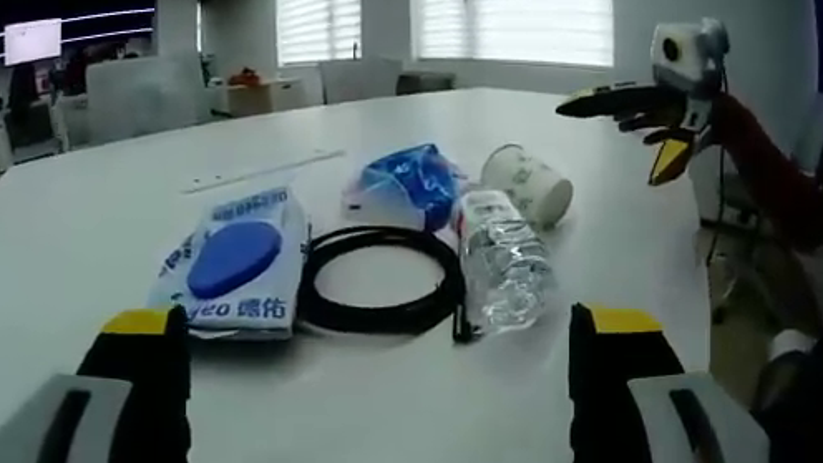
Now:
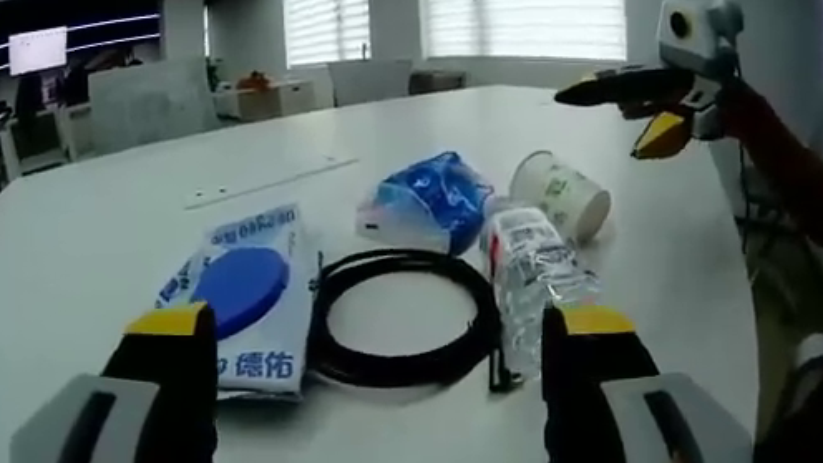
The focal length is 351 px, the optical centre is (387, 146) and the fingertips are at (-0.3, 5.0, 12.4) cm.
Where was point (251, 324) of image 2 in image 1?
[248, 281]
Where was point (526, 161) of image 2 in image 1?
[497, 153]
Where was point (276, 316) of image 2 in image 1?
[270, 275]
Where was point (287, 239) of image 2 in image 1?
[280, 215]
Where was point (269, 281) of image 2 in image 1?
[264, 247]
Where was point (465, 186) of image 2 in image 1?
[441, 175]
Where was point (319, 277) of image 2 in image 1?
[308, 245]
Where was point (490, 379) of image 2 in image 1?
[453, 329]
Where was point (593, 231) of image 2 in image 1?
[557, 216]
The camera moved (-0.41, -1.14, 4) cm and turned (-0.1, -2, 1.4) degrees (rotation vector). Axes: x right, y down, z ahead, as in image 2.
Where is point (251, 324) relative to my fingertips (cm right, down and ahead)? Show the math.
Match in image 1: (248, 281)
Lens distortion: too large to triangulate
Estimated depth: about 17.7 cm
Right of the camera: about -8.0 cm
Down from the camera: about 10.5 cm
From the fingertips = (right, down, depth) - fingertips = (-8.0, 10.5, 17.7) - (-0.3, 5.0, 12.4) = (-7.7, 5.5, 5.3) cm
Between the fingers? no
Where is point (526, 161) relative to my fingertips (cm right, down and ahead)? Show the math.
Match in image 1: (497, 153)
Lens distortion: too large to triangulate
Estimated depth: about 32.2 cm
Right of the camera: about 13.5 cm
Down from the camera: about 1.5 cm
From the fingertips = (right, down, depth) - fingertips = (13.5, 1.5, 32.2) - (-0.3, 5.0, 12.4) = (13.8, -3.5, 19.8) cm
Between the fingers? no
